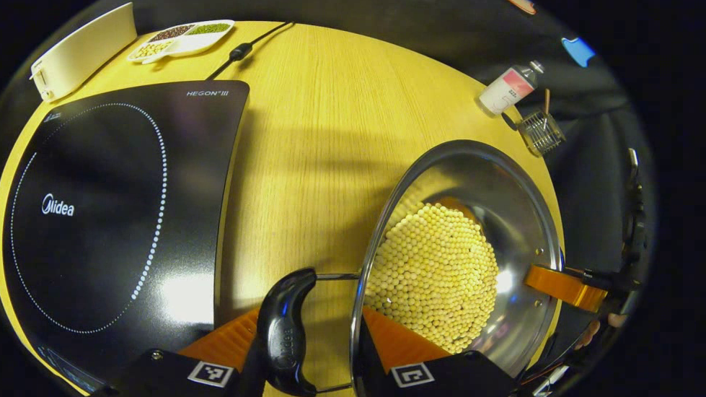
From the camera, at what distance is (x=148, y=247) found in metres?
0.08

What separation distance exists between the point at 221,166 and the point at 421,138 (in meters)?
0.21

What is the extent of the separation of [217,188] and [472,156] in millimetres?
170

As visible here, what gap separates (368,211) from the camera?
186mm

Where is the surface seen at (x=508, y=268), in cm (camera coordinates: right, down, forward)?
(18.2, 8.1, 20.7)

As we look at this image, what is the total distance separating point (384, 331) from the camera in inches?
4.00

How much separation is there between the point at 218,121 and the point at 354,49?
283 mm

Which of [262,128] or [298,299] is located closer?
[298,299]

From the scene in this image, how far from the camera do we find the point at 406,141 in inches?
9.28

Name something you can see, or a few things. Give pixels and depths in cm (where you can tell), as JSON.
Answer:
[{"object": "black induction cooktop", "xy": [96, 219]}, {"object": "power cord", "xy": [241, 52]}, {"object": "white box", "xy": [83, 48]}, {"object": "round wooden table", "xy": [314, 131], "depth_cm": 19.5}, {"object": "steel pot", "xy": [501, 195], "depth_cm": 19.4}]

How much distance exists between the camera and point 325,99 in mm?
217

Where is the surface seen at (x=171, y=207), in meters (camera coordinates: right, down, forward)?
(-0.090, 0.003, 0.090)

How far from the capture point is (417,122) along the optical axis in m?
0.26

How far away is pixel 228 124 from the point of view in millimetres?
119

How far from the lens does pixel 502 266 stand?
20.9cm

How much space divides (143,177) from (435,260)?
8.84 inches

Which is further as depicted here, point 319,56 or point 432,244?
point 319,56

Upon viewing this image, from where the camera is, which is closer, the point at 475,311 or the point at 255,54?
the point at 475,311
